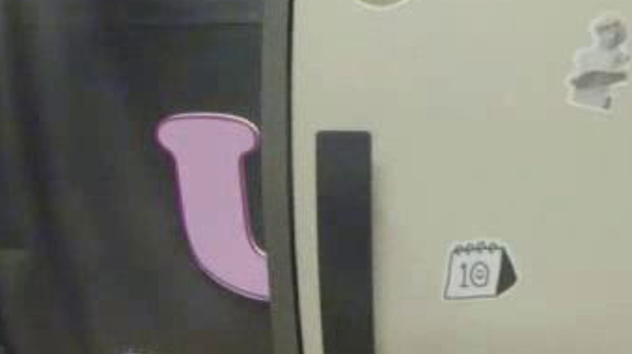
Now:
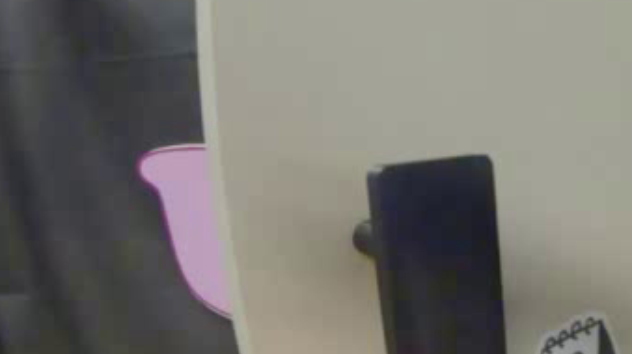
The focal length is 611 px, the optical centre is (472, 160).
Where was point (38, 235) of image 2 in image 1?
[55, 190]
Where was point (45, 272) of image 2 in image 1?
[58, 223]
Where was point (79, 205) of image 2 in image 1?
[96, 165]
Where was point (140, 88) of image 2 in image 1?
[166, 53]
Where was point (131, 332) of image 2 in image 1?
[132, 298]
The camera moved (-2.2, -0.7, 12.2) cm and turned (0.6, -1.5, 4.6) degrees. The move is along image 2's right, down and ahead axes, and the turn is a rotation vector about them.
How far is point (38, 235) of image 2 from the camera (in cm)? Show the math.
Same point in image 1: (55, 190)
Lens distortion: too large to triangulate
Depth ≈ 66.3 cm
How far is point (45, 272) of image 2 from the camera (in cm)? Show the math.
Same point in image 1: (58, 223)
Lens distortion: too large to triangulate
Depth ≈ 66.9 cm
